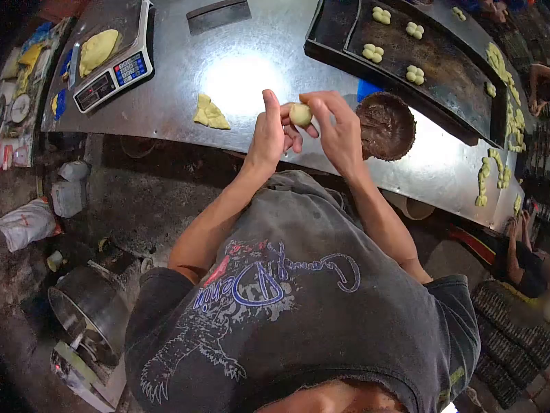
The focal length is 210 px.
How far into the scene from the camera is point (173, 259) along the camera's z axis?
346 millimetres

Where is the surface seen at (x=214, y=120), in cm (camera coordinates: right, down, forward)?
(-17.1, -23.9, 54.0)

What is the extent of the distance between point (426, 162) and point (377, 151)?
0.841 feet

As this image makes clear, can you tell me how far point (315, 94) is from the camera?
0.909ft

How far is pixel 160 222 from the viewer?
138.1 centimetres

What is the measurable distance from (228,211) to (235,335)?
194mm

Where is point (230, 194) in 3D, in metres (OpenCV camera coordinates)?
(-0.066, -0.018, 0.312)

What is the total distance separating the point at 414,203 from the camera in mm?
1094

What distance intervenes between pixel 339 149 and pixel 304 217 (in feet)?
0.369

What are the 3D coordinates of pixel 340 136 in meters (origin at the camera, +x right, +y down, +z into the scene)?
(0.093, -0.101, 0.283)

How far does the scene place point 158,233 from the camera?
1.396m

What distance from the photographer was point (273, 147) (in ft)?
0.967

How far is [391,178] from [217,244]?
0.590 metres

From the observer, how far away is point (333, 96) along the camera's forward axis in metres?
0.275

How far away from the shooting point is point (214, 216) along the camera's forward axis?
0.316 meters

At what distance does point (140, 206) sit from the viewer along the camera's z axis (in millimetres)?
1351
